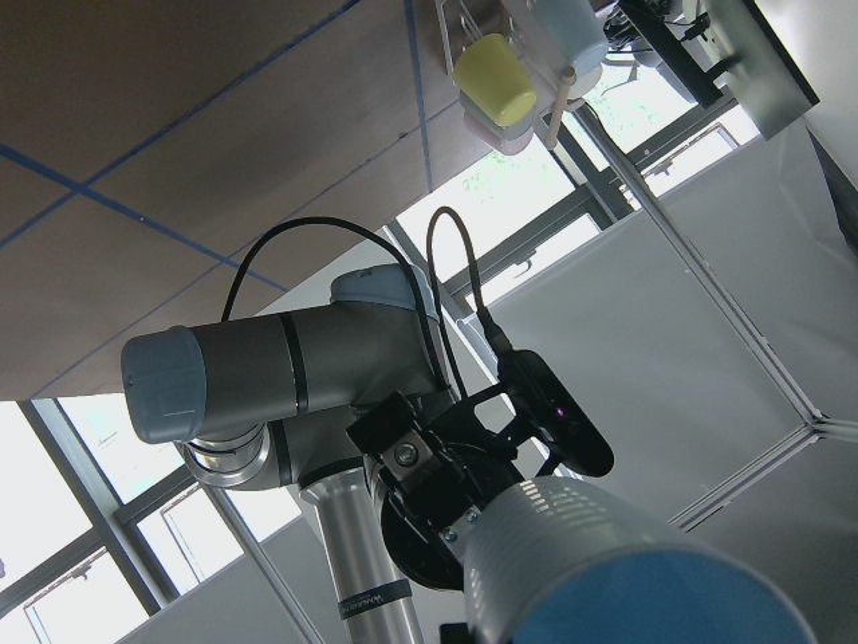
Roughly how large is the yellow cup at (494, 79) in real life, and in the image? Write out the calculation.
Actual size ≈ 10.1 cm
Endpoints: (470, 45), (521, 119)
Size in pixels = √((521 - 470)² + (119 - 45)²) = 90 px
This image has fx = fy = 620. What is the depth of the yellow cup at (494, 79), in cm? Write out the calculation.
Distance = focal length × actual size / size in pixels = 620 × 10.1 / 90 = 69.6 cm
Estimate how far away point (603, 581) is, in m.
0.156
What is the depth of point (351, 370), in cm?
45.6
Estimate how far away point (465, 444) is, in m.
0.382
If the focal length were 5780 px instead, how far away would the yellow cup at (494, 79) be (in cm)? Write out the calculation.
Distance = focal length × actual size / size in pixels = 5780 × 10.1 / 90 = 648.6 cm
